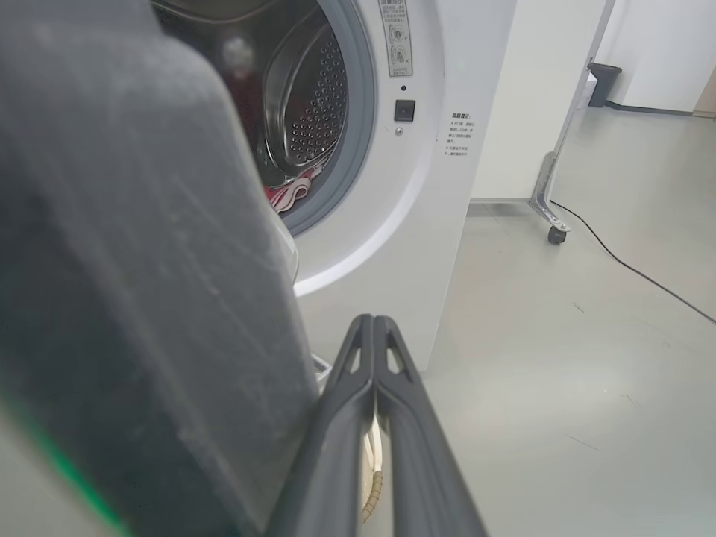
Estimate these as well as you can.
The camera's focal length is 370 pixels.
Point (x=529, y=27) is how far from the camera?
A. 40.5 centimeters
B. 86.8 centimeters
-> B
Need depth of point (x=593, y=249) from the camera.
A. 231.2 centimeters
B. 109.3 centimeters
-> B
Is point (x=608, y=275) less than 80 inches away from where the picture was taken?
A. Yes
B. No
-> A
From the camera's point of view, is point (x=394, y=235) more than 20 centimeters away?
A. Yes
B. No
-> A
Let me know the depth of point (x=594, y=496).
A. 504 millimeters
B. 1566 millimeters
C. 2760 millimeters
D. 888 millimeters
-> A
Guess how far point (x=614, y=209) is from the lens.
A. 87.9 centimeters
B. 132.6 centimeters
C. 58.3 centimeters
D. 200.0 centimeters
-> B
